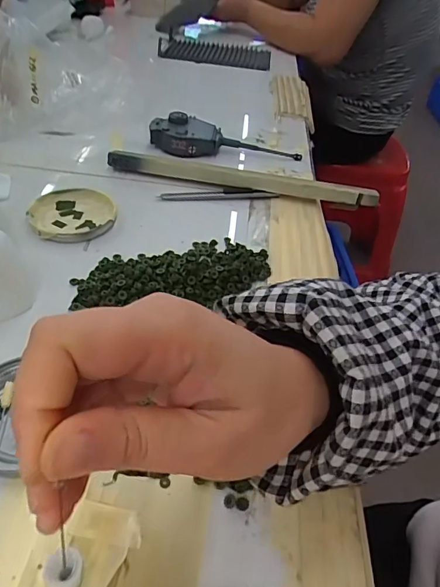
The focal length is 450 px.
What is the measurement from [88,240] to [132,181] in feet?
0.40

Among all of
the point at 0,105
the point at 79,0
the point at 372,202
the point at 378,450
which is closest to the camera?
the point at 378,450

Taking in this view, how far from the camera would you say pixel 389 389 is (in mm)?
214

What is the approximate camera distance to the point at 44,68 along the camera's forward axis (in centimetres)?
56.6

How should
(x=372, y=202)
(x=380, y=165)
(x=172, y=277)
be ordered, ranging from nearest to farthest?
(x=172, y=277)
(x=372, y=202)
(x=380, y=165)

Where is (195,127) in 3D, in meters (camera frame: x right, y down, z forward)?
(-0.030, -0.204, 0.549)

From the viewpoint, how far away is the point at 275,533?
233mm

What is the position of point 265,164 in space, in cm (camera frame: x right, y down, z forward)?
(5.8, -16.5, 57.1)

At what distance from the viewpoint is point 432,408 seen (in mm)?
246

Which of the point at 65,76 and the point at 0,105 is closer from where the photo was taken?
the point at 0,105

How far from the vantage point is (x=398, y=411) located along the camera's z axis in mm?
215

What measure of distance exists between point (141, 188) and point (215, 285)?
0.601 ft

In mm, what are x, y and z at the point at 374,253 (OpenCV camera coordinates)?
(527, -134, 1522)

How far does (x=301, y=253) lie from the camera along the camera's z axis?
16.96 inches

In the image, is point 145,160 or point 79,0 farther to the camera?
point 79,0

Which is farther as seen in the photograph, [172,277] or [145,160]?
[145,160]

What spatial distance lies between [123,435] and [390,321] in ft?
0.52

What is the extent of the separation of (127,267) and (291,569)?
0.793 feet

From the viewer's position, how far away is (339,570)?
225 mm

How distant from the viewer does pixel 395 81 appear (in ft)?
3.73

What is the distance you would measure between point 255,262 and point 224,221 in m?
0.10

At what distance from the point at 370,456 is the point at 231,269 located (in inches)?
8.13

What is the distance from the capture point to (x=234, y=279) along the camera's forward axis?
1.217 feet
